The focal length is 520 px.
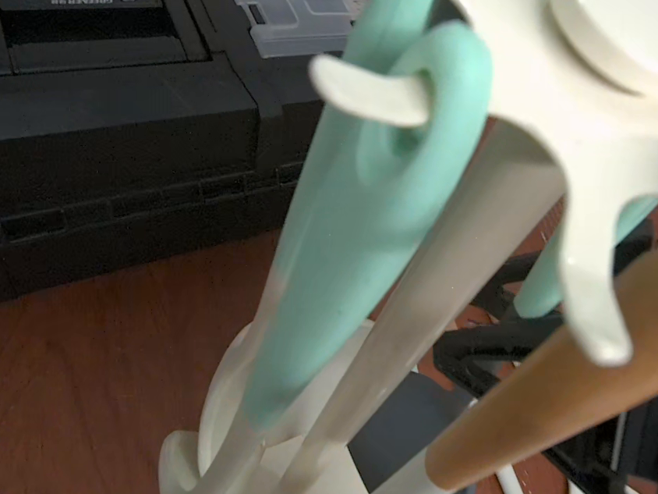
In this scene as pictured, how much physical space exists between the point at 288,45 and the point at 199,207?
5.20 inches

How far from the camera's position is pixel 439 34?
6.9cm

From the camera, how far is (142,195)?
1.283ft

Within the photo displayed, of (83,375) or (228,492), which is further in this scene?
(83,375)

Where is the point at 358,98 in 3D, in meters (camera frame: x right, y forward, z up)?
(0.004, 0.069, 0.018)

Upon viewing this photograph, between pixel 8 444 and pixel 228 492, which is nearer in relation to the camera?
pixel 228 492

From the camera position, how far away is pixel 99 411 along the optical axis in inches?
16.77

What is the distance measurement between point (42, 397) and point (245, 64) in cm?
26.3

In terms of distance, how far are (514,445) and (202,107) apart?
0.306 m

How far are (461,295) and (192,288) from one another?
398 millimetres

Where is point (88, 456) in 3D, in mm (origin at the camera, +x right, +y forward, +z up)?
(-159, 411, -134)

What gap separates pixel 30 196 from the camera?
36.1 cm

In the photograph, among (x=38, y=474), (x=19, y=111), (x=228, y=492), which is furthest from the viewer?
(x=38, y=474)

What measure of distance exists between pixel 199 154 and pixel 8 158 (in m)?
0.104

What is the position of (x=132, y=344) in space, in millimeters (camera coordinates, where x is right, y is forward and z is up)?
(-146, 452, -70)

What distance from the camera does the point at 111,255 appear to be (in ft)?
1.470

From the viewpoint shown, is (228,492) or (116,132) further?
(116,132)

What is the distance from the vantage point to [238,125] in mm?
379

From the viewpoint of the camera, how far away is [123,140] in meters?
0.355

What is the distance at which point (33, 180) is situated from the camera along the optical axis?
0.354 metres

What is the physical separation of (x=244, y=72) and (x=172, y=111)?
0.178ft

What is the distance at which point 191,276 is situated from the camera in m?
0.487

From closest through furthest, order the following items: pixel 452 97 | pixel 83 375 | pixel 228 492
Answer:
pixel 452 97, pixel 228 492, pixel 83 375
